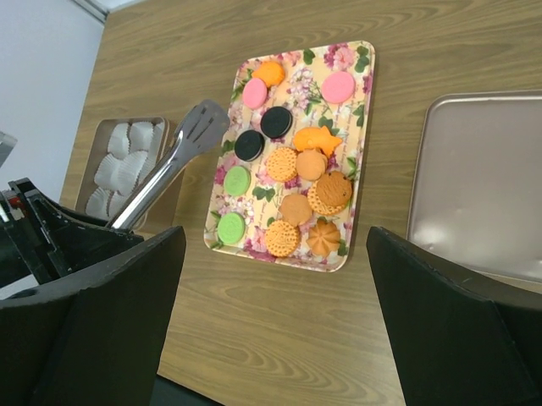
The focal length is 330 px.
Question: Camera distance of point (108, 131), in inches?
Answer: about 24.0 inches

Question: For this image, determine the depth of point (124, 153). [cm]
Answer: about 58.9 centimeters

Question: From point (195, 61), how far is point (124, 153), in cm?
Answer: about 20.7 centimeters

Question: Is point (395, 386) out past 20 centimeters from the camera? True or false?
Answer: true

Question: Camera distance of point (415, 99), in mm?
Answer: about 388 millimeters

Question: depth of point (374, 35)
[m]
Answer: about 0.431 meters

